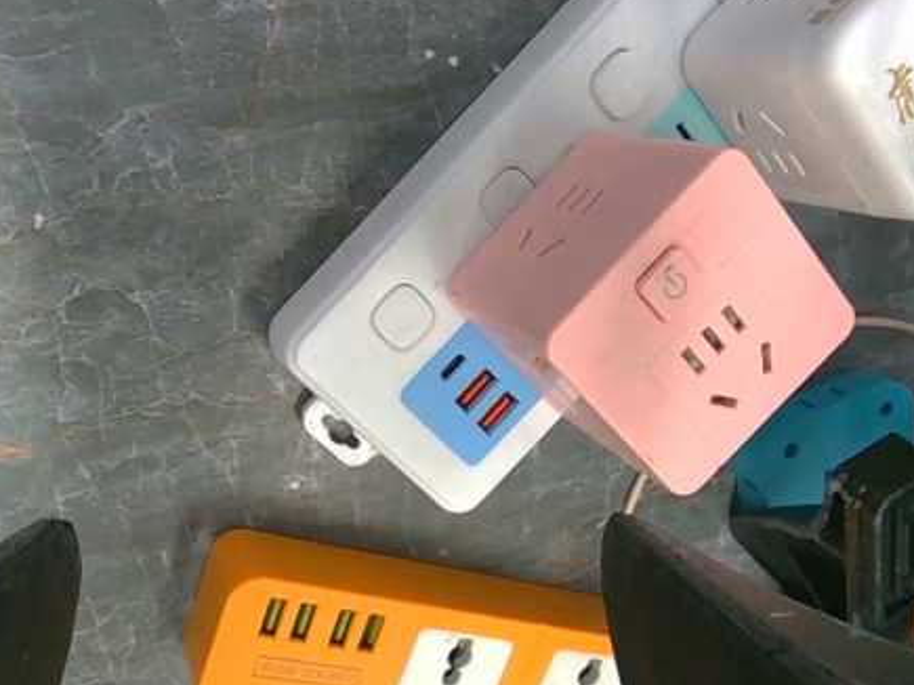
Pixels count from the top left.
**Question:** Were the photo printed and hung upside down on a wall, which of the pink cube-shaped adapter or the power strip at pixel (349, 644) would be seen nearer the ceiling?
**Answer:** the power strip

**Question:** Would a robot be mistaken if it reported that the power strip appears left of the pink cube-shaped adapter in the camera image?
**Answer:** no

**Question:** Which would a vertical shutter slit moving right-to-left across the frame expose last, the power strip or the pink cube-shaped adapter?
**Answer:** the power strip

